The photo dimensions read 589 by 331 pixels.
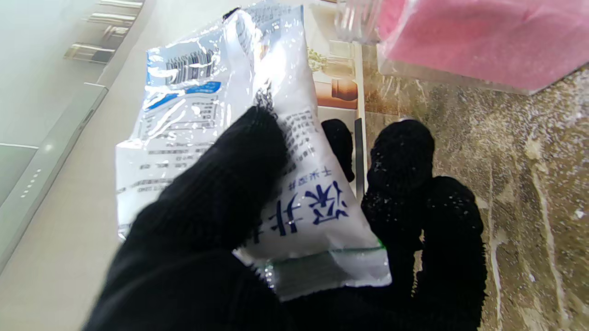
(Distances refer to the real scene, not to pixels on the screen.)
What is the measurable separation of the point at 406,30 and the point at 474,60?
1.90 inches

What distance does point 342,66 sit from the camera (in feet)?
2.345

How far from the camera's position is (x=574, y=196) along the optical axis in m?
0.132

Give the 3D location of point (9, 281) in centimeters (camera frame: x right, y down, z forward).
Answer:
(-46.4, 17.9, 39.4)

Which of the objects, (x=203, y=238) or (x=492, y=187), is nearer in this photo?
(x=203, y=238)

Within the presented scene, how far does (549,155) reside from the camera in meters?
0.146

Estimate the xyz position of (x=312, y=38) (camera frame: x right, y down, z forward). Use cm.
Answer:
(4.3, -38.9, 74.4)

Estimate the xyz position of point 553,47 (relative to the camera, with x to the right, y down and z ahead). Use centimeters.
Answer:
(13.2, -6.3, 12.7)

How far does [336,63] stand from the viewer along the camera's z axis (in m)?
0.719

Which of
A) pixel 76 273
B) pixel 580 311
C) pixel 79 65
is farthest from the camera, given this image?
pixel 79 65

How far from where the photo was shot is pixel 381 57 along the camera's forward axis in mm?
143

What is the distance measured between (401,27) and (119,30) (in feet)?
2.784

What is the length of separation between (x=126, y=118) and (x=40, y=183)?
20.2cm

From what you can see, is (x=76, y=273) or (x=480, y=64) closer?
(x=480, y=64)

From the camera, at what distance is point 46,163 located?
48.6cm

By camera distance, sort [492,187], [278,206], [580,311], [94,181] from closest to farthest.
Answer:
[278,206] → [580,311] → [492,187] → [94,181]

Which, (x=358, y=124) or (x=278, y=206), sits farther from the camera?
(x=358, y=124)

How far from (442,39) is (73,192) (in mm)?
622

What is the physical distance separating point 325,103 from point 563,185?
1.873 feet

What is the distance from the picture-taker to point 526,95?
16.6 cm

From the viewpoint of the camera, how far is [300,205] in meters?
0.082

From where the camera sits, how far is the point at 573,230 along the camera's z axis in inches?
5.12
